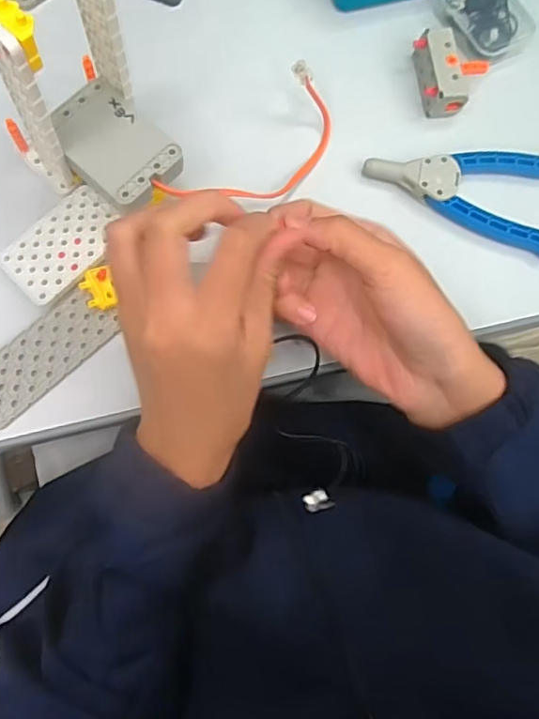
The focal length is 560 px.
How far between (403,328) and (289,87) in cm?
20.5

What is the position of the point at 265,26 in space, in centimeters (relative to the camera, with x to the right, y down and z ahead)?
(-0.3, -24.0, 38.4)

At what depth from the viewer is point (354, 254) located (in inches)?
10.79

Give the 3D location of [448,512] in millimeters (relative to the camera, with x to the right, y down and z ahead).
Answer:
(95, 81, 327)

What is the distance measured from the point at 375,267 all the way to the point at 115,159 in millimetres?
160

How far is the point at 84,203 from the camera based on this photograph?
1.107ft

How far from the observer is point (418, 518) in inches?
13.09

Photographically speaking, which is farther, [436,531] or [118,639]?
[436,531]

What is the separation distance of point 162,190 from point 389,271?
13.9 centimetres

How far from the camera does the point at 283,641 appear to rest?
1.025 feet

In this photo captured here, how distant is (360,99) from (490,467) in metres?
0.254

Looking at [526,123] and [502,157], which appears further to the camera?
[526,123]

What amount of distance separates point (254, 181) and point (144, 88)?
0.099m

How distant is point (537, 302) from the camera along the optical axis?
65.0 centimetres

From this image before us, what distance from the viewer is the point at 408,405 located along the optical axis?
0.303m

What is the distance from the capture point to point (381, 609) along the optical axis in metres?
0.313

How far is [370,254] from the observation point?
0.893 ft

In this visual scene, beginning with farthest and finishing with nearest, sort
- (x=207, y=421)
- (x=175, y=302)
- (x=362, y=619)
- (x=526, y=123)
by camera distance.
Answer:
(x=526, y=123), (x=362, y=619), (x=207, y=421), (x=175, y=302)

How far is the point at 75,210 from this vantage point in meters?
0.336

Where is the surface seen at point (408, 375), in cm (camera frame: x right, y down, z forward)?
(6.9, 0.7, 29.7)

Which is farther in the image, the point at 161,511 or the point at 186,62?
the point at 186,62

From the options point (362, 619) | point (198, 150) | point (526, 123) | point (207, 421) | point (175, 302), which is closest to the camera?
point (175, 302)

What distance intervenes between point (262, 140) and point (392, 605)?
28.7cm
